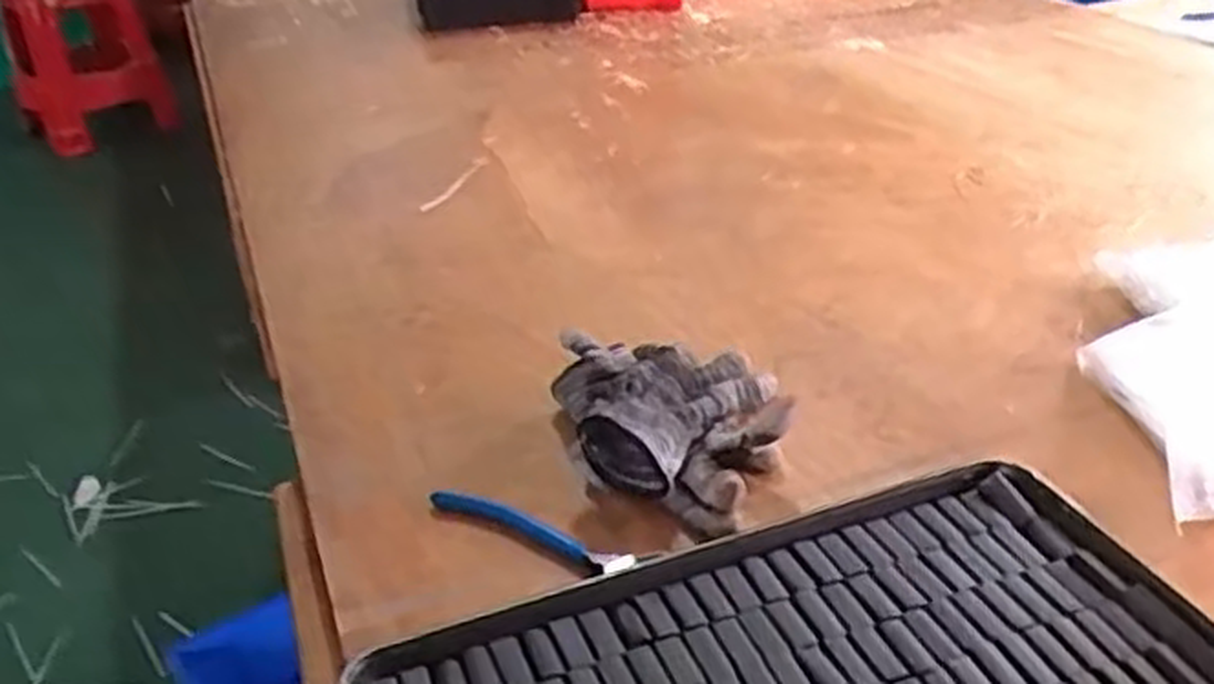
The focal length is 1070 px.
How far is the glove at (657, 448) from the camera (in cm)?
65.4
